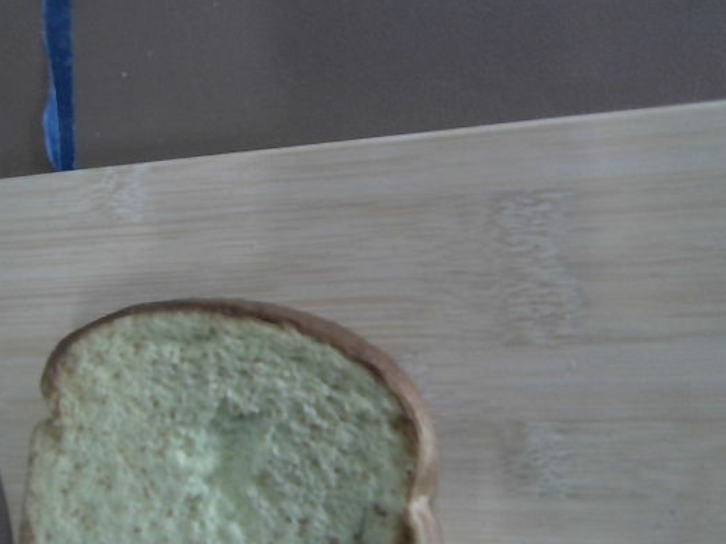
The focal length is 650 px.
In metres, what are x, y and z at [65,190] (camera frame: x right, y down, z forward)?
(-0.088, -0.024, 0.187)

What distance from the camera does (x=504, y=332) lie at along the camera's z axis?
165 mm

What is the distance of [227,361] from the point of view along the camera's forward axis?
15.7 centimetres

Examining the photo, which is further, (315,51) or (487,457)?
(315,51)

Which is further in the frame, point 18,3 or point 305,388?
point 18,3

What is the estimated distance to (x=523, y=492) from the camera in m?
0.166

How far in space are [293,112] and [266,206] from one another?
34 mm

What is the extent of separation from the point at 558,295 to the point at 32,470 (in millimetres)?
144

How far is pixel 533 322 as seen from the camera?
0.536ft

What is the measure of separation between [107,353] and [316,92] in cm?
9.4

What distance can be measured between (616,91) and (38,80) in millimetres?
178

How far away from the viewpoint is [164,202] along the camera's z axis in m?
0.181

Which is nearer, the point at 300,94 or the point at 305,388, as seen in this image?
the point at 305,388

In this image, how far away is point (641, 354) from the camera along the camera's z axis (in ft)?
0.523

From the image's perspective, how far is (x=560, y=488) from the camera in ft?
0.540

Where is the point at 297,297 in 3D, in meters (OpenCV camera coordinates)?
(-0.018, 0.007, 0.175)

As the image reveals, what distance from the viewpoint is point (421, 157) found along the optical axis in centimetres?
16.7

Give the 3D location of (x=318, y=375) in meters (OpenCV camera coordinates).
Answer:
(-0.011, 0.025, 0.153)

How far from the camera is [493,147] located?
0.537ft

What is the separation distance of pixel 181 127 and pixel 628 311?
0.453 feet
